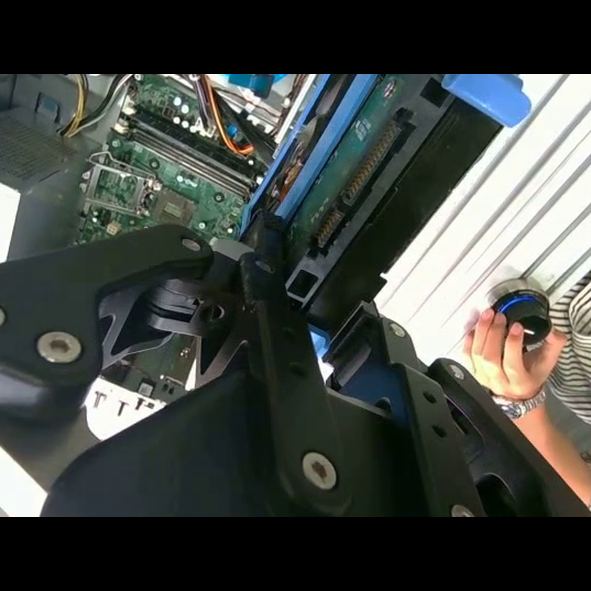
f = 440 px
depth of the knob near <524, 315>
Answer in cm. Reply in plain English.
About 49.4cm from the camera.
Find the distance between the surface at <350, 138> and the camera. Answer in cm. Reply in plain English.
13.0cm from the camera.
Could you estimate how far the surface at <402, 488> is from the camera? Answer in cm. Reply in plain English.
About 7.7cm from the camera.
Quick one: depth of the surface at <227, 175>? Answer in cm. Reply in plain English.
Maybe 43.8cm.
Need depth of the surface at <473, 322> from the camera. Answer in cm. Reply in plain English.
I'd say 56.0cm.
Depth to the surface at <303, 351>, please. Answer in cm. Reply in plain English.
It's 8.7cm away.
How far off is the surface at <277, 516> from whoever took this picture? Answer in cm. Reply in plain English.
The camera is 6.1cm from the surface at <277, 516>.
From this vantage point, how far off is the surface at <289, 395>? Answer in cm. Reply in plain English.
Its depth is about 7.5cm.
